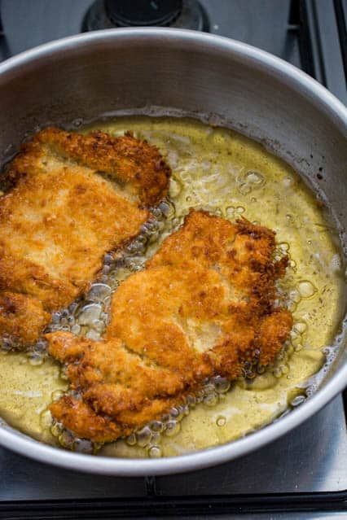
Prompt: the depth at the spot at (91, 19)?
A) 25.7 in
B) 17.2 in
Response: A)

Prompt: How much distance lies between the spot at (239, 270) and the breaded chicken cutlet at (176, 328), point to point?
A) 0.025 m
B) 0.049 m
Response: B)

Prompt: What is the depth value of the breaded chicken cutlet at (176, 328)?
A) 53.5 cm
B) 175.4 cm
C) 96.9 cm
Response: A)

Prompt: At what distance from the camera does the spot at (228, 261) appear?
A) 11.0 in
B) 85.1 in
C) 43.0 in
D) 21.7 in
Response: D)

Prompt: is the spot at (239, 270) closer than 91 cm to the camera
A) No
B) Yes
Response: B)

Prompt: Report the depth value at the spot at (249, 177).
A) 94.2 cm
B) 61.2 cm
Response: B)

